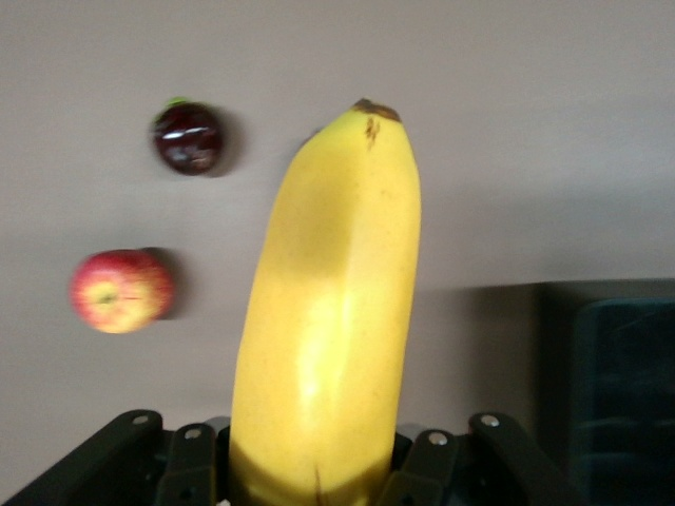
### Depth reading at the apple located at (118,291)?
0.332 metres

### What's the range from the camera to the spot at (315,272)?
0.095 metres

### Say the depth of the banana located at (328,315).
0.093 metres

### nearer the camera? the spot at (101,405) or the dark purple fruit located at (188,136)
the dark purple fruit located at (188,136)

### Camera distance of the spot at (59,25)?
0.368 metres

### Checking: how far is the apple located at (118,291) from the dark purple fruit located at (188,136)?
0.138 metres

